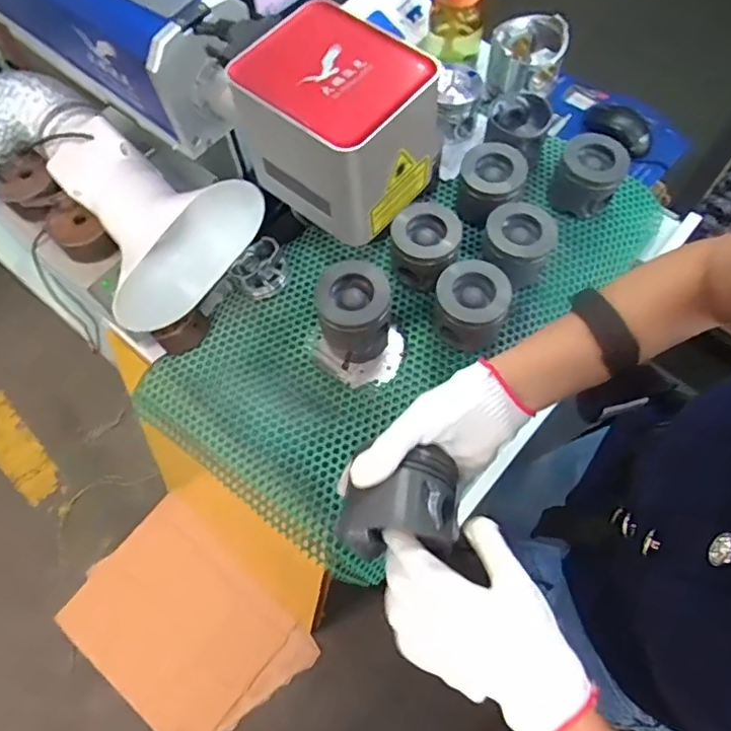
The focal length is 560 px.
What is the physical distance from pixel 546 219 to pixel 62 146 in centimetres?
58.1

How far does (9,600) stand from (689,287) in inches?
62.16

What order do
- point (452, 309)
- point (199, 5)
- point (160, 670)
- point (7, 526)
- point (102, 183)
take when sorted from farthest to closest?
point (7, 526) > point (160, 670) > point (452, 309) > point (102, 183) > point (199, 5)

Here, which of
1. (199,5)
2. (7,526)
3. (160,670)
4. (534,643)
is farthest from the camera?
(7,526)

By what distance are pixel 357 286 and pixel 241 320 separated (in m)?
0.185

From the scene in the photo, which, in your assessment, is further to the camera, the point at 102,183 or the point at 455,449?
the point at 102,183

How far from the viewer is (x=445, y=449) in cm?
45.0

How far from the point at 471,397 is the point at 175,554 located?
117.6cm

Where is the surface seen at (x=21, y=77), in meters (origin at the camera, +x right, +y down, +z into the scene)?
(-0.370, -0.310, 0.620)

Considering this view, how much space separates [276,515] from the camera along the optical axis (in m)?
0.664

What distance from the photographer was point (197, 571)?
1.366 meters

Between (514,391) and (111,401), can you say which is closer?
(514,391)

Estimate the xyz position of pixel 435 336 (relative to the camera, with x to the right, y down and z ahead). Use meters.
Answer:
(0.093, -0.039, 0.745)

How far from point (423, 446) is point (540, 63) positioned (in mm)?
753

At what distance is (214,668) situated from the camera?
129.6 centimetres

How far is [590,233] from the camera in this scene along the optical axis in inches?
32.74

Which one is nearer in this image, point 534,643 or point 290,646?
point 534,643

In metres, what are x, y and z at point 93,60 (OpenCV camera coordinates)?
(-0.244, -0.274, 0.517)

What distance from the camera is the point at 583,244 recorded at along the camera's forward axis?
82.8 cm

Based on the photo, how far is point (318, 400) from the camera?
2.338 ft

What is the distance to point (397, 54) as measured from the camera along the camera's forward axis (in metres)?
0.381

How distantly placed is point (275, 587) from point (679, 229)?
3.731 feet

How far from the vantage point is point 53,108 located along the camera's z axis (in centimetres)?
61.2
